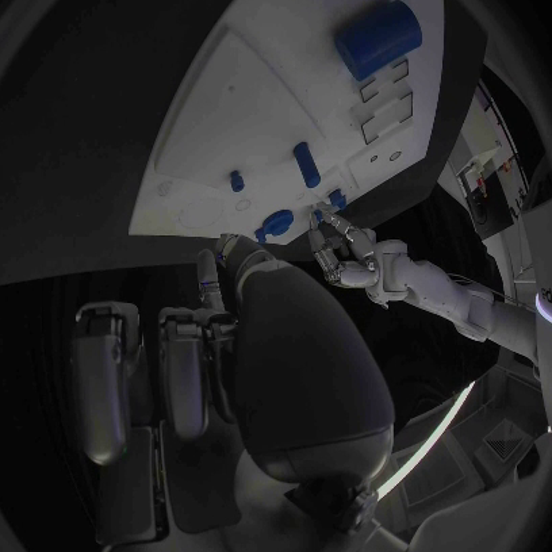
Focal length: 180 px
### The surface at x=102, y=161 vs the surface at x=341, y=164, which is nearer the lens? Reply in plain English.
The nearer one is the surface at x=102, y=161.

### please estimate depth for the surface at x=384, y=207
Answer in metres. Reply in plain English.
0.532m.

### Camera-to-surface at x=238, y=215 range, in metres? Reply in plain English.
Depth: 0.279m.

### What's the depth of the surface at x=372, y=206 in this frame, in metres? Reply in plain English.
Approximately 0.485m.

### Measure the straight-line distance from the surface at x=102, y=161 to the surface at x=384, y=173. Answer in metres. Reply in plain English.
Somewhere around 0.424m.

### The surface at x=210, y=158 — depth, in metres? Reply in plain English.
The camera is 0.143m from the surface at x=210, y=158.

